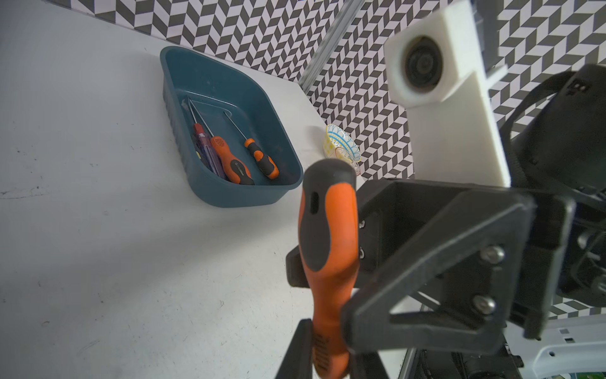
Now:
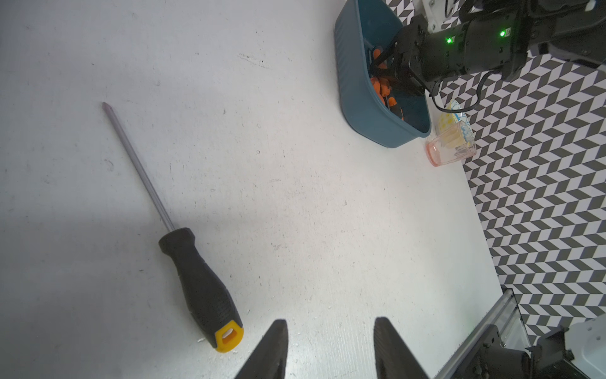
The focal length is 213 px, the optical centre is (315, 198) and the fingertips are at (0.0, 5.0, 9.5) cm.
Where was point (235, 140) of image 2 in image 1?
out of view
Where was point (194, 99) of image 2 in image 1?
out of view
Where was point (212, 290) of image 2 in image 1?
out of view
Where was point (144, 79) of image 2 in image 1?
out of view
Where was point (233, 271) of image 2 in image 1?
out of view
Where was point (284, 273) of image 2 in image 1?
out of view
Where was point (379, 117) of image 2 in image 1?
[239, 192]
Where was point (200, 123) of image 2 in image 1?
out of view
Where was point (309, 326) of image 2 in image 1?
out of view
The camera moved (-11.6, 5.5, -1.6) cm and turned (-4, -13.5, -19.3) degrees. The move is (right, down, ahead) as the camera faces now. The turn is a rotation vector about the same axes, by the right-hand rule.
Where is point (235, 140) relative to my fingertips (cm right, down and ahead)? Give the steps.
Same point in image 1: out of view, so can't triangulate
Depth by eye ~ 21.3 cm
Right of the camera ~ -8.1 cm
Down from the camera ~ -5.4 cm
From the fingertips = (right, down, depth) - fingertips = (-8.1, -5.4, 21.3) - (0.0, 5.0, 9.5) = (-8.1, -10.4, 11.8) cm
Between the fingers? no
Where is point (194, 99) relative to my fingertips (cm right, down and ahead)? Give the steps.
Same point in image 1: out of view, so can't triangulate
Depth by eye ~ 19.9 cm
Right of the camera ~ -11.5 cm
Down from the camera ~ -8.7 cm
From the fingertips = (right, down, depth) - fingertips = (-11.5, -8.7, 19.9) - (0.0, 5.0, 9.5) = (-11.5, -13.7, 10.4) cm
Between the fingers? no
